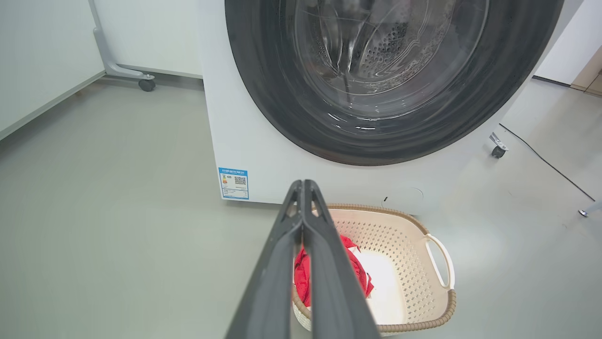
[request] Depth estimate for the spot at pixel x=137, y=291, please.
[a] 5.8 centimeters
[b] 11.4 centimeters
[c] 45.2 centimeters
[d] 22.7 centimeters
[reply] [c] 45.2 centimeters
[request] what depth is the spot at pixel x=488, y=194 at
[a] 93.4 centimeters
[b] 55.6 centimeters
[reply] [a] 93.4 centimeters
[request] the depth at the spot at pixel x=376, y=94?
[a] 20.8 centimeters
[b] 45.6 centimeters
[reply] [b] 45.6 centimeters
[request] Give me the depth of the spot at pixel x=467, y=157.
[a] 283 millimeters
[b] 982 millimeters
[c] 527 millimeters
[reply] [c] 527 millimeters
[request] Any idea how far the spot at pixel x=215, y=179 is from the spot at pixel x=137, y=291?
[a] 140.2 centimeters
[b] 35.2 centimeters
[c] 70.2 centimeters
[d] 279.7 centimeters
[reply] [b] 35.2 centimeters
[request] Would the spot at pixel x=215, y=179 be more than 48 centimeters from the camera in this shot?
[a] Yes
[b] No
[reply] [a] Yes
